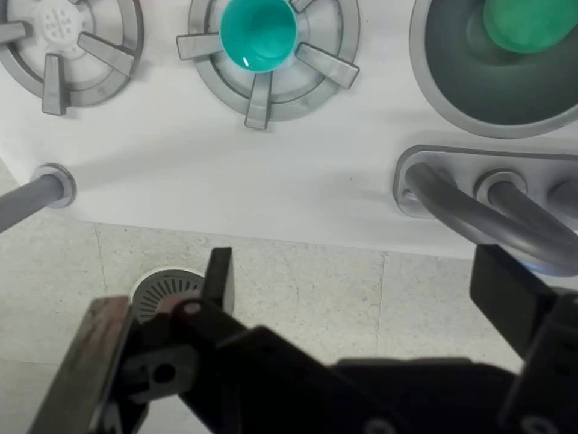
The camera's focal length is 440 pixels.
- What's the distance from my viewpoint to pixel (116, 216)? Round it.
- about 0.45 meters
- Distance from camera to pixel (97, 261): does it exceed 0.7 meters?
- yes
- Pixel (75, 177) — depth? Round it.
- about 0.44 meters
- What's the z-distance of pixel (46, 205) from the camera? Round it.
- about 0.42 meters
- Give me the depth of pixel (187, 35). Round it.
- about 0.37 meters
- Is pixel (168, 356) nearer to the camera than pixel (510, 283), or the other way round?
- pixel (168, 356)
